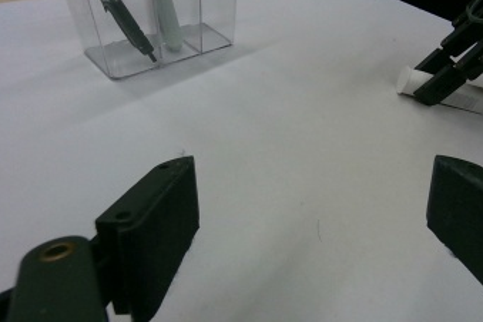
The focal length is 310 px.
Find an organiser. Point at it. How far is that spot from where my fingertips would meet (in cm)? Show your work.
Where the fingertips would meet: at (315, 171), depth ≈ 11.4 cm
Organiser: at (150, 22), depth ≈ 23.8 cm
Forward = object depth − fingertip depth = 23.8 − 11.4 = 12.4 cm
Right of the fingertips ≈ -11.7 cm
Down from the fingertips ≈ -10.8 cm
Distance = √(forward² + right² + down²) = √(12.4² + (-11.7)² + (-10.8)²) = 20.2 cm
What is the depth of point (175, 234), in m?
0.080
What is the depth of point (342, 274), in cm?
16.7
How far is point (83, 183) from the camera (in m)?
0.179
